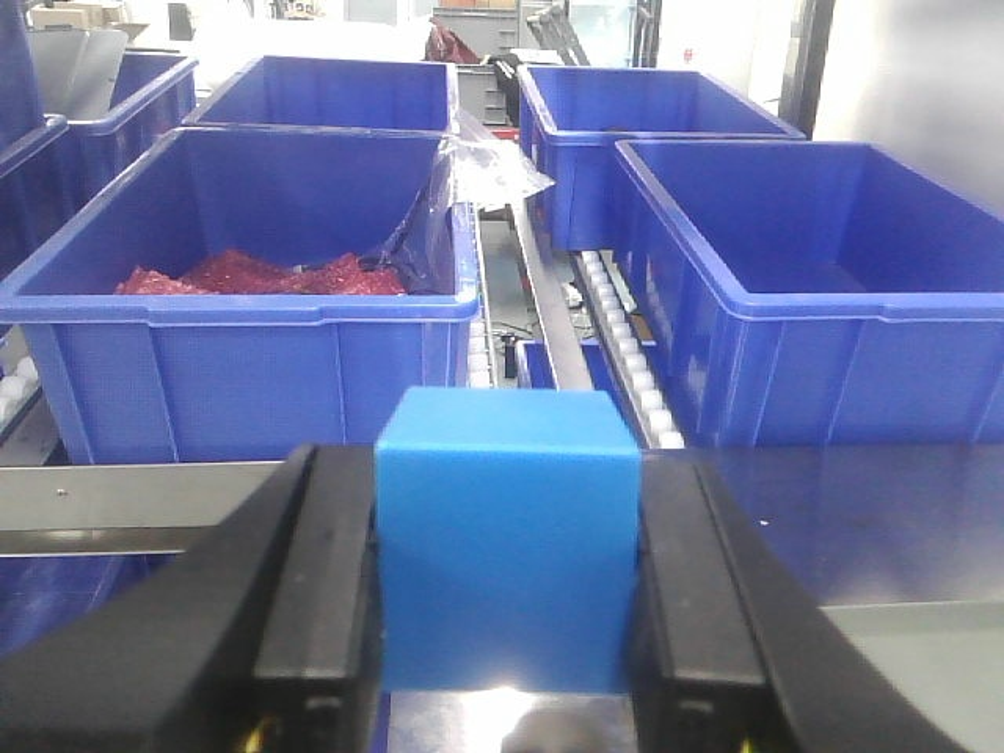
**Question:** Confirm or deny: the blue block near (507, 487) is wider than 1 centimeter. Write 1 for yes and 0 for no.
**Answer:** 1

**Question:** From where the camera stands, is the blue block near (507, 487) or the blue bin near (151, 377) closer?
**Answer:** blue block

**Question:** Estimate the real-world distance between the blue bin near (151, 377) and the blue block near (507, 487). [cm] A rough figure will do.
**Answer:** 56

